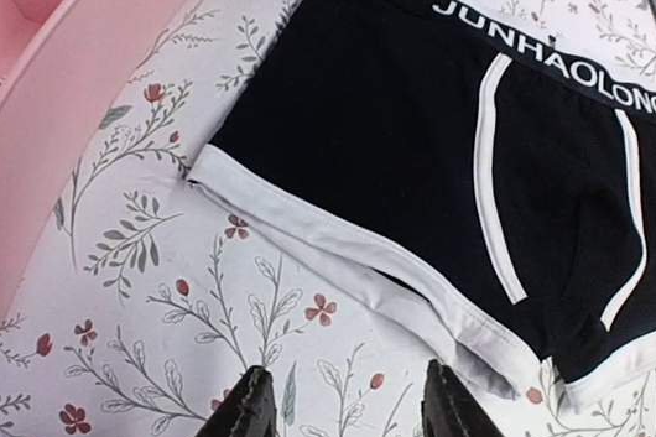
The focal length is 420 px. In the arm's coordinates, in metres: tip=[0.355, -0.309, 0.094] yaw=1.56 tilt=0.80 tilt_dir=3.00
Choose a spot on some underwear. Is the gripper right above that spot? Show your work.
Underwear: pixel (411, 139)
Spot straight below the gripper: (324, 353)
Offset right in the image ≈ 0.043 m
Offset up in the image ≈ 0.105 m
Image right, in the arm's axes = (cos(yaw), sin(yaw)) = (cos(1.56), sin(1.56)) = (0.011, 1.000)
Image up, in the arm's axes = (-sin(yaw), cos(yaw)) = (-1.000, 0.011)
Move = offset right × image right + offset up × image up = 0.043 × (0.011, 1.000) + 0.105 × (-1.000, 0.011) = (-0.105, 0.044) m
New position = tip + move = (0.355, -0.309) + (-0.105, 0.044) = (0.250, -0.265) m
Distance to move = √((-0.105)² + 0.044²) = 0.114 m
Lined up (within 0.02 m)? 0.114 ≥ 0.02, so no
